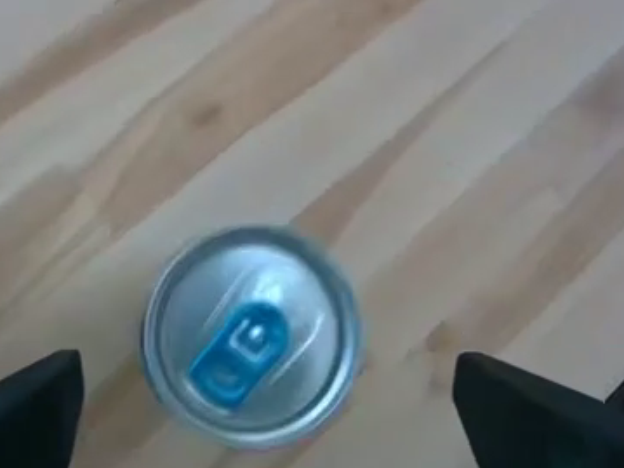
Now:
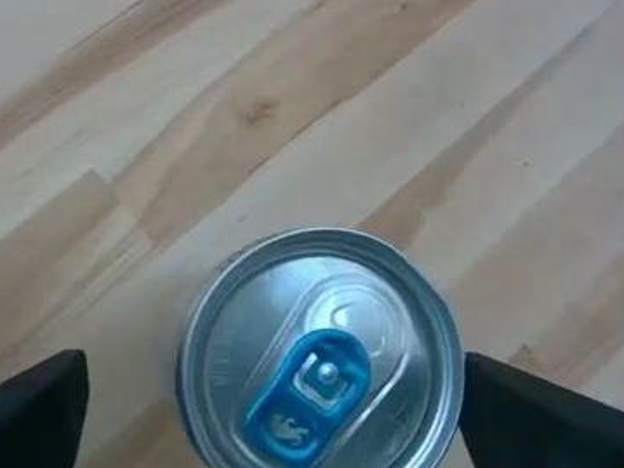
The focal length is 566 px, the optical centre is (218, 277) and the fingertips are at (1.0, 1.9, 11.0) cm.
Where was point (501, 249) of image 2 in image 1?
[422, 240]
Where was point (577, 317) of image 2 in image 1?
[489, 298]
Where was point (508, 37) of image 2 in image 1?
[432, 49]
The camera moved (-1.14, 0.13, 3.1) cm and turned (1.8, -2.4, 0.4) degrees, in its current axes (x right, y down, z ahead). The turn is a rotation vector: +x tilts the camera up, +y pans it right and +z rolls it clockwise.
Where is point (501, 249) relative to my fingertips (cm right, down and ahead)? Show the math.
In image 1: (422, 240)
Lens distortion: small
With the camera's turn undone = (422, 240) rotated by (-1.8, 2.4, -0.4) degrees = (449, 256)
Parallax in x = 449 − 501 = -52 px
Pixels from centre = 449 − 218 = 231 px
Depth = (focal length × move right − pixels from centre × move ahead) ÷ parallax = (566 × (-1.14) − 231 × 3.1) ÷ (-52) = (-645.24 − 716.1) ÷ (-52) = -1361.34 ÷ (-52) = 26.2 cm
Right of the camera = (x − centre x) × depth ÷ focal length = (501 − 218) × 26.2 ÷ 566 = 13.1 cm
Down from the camera = (y − centre y) × depth ÷ focal length = (249 − 277) × 26.2 ÷ 566 = -1.3 cm
From the fingertips = (right, down, depth) − fingertips = (13.1, -1.3, 26.2) − (1.0, 1.9, 11.0) = (12.1, -3.2, 15.2) cm
If I closed now, would that point be between the fingertips? no
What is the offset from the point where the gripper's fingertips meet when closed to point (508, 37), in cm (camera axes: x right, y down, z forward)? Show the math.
In image 1: (432, 49)
Lens distortion: small
With the camera's turn undone = (432, 49) rotated by (-1.8, 2.4, -0.4) degrees = (455, 64)
Parallax in x = 455 − 508 = -53 px
Pixels from centre = 455 − 218 = 237 px
Depth = (focal length × move right − pixels from centre × move ahead) ÷ parallax = (566 × (-1.14) − 237 × 3.1) ÷ (-53) = (-645.24 − 734.7) ÷ (-53) = -1379.94 ÷ (-53) = 26.0 cm
Right of the camera ≈ 13.5 cm
Down from the camera ≈ -11.2 cm
From the fingertips = (right, down, depth) − fingertips = (13.5, -11.2, 26.0) − (1.0, 1.9, 11.0) = (12.5, -13.1, 15.0) cm
If I closed now, would that point be between the fingertips? no
